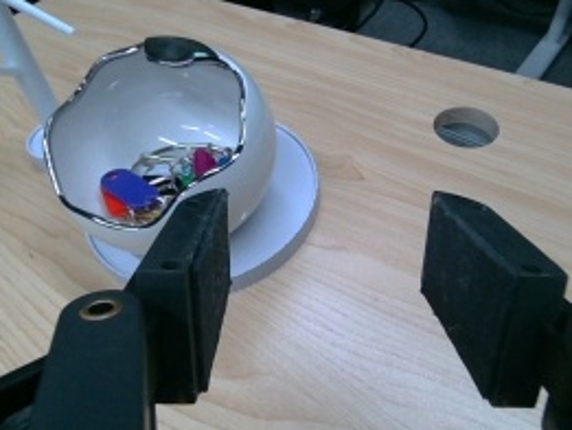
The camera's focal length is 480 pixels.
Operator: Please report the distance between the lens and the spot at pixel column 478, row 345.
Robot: 83 mm
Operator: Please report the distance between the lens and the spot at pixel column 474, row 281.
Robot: 84 mm
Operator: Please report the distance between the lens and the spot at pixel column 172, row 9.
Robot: 549 mm
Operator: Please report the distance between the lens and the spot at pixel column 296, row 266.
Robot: 309 mm
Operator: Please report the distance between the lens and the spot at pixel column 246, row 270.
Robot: 294 mm
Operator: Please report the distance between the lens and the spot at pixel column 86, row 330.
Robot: 64 mm
